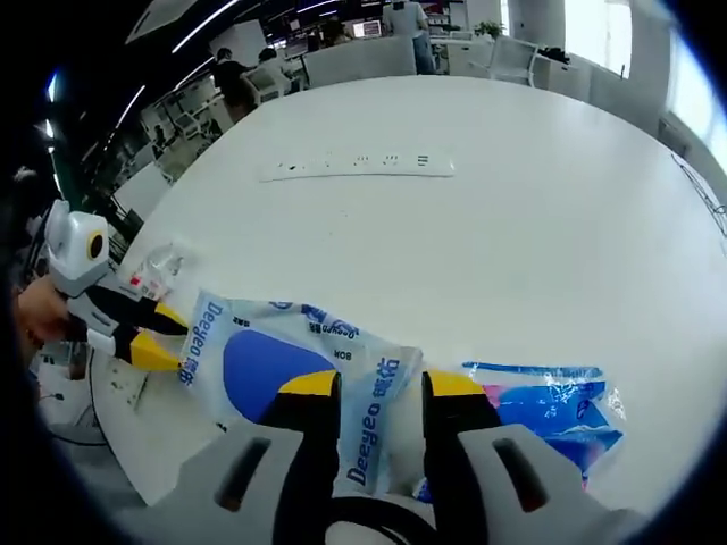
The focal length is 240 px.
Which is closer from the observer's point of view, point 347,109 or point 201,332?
point 201,332

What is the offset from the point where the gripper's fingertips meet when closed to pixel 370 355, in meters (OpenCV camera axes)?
(-0.015, 0.006, 0.025)

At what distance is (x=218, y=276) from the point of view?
238 mm

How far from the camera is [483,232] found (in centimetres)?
20.9

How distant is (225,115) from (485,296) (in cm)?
439.0

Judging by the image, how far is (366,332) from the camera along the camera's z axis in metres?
0.166

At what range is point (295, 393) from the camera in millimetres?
81

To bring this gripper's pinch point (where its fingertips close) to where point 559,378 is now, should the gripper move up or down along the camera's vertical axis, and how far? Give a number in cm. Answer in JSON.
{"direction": "down", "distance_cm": 2.5}

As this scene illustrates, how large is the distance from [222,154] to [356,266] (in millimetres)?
560

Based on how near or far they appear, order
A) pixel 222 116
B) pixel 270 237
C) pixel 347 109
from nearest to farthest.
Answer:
pixel 270 237, pixel 347 109, pixel 222 116

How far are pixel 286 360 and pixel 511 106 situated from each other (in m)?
0.605

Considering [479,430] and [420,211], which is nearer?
[479,430]

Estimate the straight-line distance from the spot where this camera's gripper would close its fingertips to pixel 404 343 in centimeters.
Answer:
3.9

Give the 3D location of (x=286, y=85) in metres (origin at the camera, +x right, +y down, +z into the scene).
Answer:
(-1.054, -2.106, 2.087)

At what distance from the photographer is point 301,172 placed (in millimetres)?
323

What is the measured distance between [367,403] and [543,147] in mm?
415

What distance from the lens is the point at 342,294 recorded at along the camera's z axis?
0.198m

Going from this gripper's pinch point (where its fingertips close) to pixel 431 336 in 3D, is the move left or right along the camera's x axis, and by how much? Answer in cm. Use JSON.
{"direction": "right", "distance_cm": 2.8}

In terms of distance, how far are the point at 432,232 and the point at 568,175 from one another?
23.6cm

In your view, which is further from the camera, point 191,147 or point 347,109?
point 191,147

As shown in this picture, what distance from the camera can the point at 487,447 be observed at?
0.051 metres

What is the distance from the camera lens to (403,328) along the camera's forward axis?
0.173m

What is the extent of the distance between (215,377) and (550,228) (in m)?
0.355

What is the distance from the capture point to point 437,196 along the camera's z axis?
0.244 m

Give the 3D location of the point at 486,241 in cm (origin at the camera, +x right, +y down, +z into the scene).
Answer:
(10.0, -2.1, 20.2)

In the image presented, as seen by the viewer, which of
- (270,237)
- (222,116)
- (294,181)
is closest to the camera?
(270,237)

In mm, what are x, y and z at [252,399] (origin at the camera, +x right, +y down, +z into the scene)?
(-94, 102, 143)
